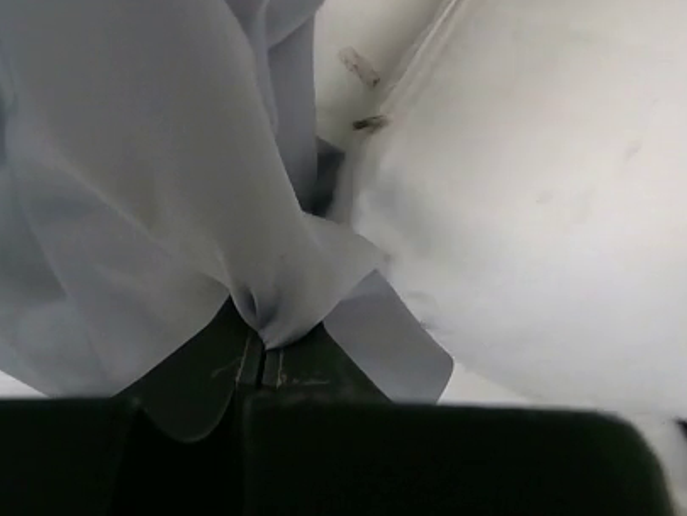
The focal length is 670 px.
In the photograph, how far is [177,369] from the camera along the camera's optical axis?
90mm

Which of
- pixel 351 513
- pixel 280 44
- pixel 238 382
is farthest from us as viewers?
pixel 280 44

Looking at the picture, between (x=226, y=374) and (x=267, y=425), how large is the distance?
0.054 m

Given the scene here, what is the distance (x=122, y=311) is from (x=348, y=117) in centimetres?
16.6

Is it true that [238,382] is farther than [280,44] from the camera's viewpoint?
No

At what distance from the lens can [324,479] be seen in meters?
0.032

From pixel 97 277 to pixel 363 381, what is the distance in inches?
9.92

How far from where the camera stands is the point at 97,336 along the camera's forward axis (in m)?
0.319

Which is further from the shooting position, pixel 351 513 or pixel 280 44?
pixel 280 44

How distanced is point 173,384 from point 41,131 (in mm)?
245

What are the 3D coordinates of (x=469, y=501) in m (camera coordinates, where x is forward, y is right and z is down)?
(0.032, 0.006, 0.011)

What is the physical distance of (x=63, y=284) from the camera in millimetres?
311

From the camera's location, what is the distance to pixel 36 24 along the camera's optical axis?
279mm

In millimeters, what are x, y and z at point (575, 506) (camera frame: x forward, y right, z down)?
(32, 11, 12)

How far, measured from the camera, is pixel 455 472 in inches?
1.30

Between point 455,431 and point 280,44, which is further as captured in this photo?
point 280,44

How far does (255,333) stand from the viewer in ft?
0.345

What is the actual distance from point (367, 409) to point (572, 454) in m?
0.010

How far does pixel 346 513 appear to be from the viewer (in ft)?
0.104

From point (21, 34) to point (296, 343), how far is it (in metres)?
0.248

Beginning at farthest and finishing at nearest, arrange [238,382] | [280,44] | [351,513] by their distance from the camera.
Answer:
[280,44] → [238,382] → [351,513]

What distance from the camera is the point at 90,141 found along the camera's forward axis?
0.965 ft

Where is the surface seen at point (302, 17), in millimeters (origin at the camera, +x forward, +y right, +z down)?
(344, -22, -127)
